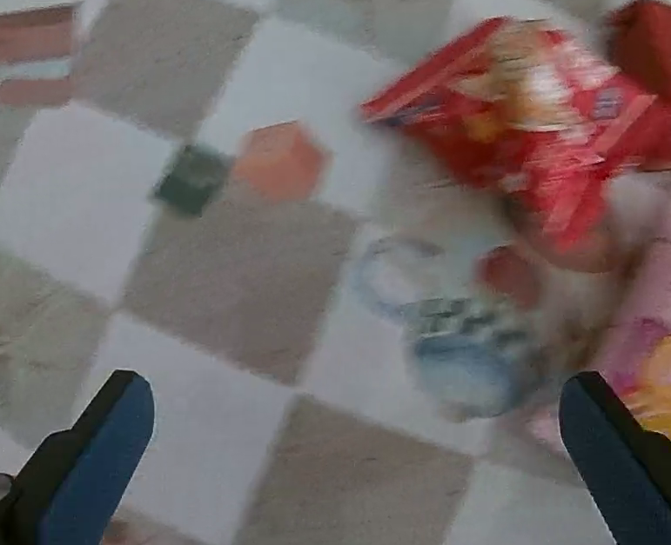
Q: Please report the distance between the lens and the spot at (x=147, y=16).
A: The distance between the lens and the spot at (x=147, y=16) is 18.7 centimetres.
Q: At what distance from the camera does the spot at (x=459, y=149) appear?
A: Seen from the camera, the spot at (x=459, y=149) lies at a depth of 16.9 centimetres.
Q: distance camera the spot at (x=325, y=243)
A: In camera coordinates, the spot at (x=325, y=243) has a depth of 18.0 centimetres.
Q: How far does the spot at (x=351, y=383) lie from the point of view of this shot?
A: The range from the camera to the spot at (x=351, y=383) is 17.4 centimetres.
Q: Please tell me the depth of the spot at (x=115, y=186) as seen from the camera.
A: The spot at (x=115, y=186) appears at a camera distance of 17.8 centimetres.
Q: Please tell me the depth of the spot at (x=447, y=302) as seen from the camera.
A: From the lens, the spot at (x=447, y=302) is about 18.0 centimetres away.
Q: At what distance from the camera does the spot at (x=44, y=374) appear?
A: From where the picture was taken, the spot at (x=44, y=374) is about 16.7 centimetres away.
